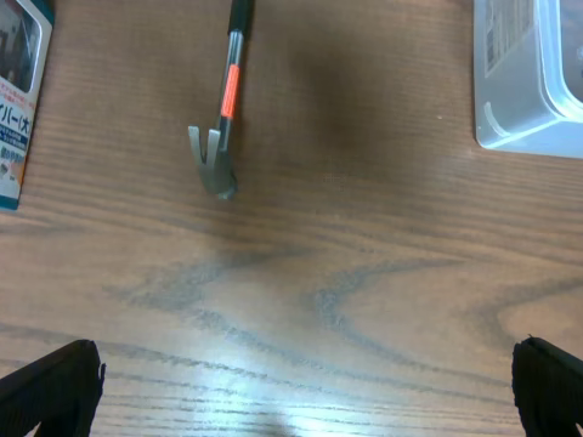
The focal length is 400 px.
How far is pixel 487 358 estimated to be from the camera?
0.25m

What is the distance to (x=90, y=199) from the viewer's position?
256 millimetres

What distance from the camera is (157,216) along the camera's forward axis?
25.6cm

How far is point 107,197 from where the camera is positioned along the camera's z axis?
0.841 feet

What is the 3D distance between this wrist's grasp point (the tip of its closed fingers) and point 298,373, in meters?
0.17

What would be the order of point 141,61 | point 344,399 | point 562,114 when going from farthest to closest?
1. point 141,61
2. point 344,399
3. point 562,114

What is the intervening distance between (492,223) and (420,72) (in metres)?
0.12

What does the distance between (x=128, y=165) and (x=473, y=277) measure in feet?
0.78

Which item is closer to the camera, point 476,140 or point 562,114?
point 562,114

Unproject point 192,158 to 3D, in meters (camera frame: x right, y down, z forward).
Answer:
(-0.063, -0.039, 0.260)

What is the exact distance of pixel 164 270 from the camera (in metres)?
0.25

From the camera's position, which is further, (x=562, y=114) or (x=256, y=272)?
(x=256, y=272)

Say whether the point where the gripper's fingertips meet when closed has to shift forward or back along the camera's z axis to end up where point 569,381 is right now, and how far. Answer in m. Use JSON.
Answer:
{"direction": "back", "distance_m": 0.027}

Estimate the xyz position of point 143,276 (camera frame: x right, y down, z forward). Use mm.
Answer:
(-91, 36, 252)

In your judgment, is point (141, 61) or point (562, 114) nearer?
point (562, 114)

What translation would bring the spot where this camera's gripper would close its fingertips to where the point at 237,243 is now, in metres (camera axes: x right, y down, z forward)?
(-0.040, -0.018, 0.161)

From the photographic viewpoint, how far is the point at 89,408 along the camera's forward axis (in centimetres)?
8.6

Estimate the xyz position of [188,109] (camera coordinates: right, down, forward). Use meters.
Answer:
(-0.067, -0.071, 0.264)

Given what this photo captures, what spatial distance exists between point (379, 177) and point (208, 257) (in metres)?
0.12

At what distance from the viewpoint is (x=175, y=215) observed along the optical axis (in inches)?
10.09

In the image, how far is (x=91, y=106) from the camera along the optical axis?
263mm

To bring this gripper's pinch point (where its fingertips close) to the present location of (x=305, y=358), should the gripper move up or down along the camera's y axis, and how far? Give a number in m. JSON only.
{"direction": "down", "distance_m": 0.055}

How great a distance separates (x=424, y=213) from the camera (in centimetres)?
26.0

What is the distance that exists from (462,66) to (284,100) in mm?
129

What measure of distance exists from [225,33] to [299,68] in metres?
0.06

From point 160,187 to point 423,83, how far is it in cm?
19.1

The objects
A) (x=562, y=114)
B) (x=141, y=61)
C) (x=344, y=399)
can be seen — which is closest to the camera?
(x=562, y=114)
